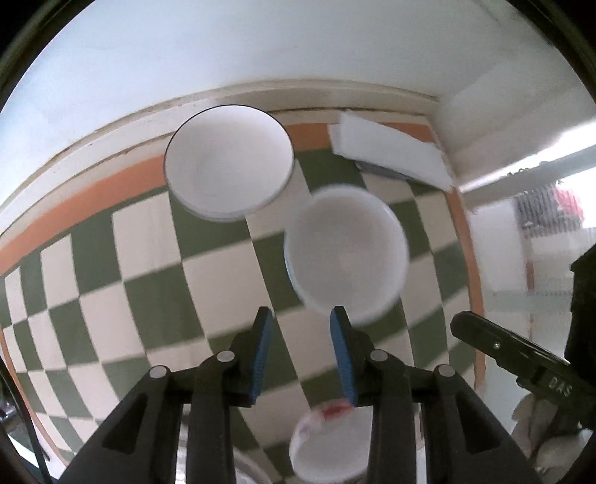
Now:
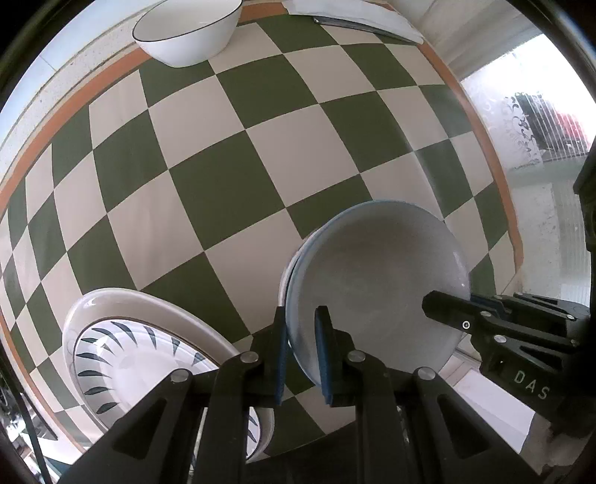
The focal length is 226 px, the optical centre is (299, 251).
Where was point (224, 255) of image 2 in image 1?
hidden
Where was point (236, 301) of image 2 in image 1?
[255, 429]
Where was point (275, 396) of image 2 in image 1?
on the gripper
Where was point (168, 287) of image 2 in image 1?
hidden
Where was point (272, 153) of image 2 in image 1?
[296, 337]
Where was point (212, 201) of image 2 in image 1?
hidden
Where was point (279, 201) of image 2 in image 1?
[296, 374]
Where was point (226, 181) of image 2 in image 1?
hidden
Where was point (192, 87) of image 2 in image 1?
[228, 249]
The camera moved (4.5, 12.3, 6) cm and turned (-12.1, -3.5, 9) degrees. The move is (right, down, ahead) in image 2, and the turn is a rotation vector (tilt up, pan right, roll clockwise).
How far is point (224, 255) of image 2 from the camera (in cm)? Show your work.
Match in image 1: hidden, so can't triangulate
Estimated depth ≈ 17.7 cm
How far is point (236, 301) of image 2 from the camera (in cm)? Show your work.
Match in image 1: (255, 429)
Lens distortion: too large to triangulate
Estimated depth ≈ 18.1 cm
